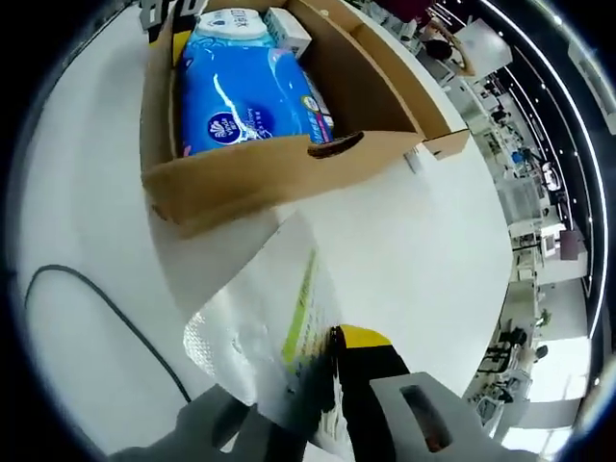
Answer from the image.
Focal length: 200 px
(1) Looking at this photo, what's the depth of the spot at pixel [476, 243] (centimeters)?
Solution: 31.9cm
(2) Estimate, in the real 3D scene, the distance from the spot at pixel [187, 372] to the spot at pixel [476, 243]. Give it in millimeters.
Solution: 472mm
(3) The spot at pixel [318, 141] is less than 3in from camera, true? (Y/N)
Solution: N
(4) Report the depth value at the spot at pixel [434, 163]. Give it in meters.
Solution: 0.287m
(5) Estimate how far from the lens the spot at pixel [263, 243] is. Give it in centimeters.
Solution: 14.4cm
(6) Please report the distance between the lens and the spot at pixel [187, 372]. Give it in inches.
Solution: 3.8in
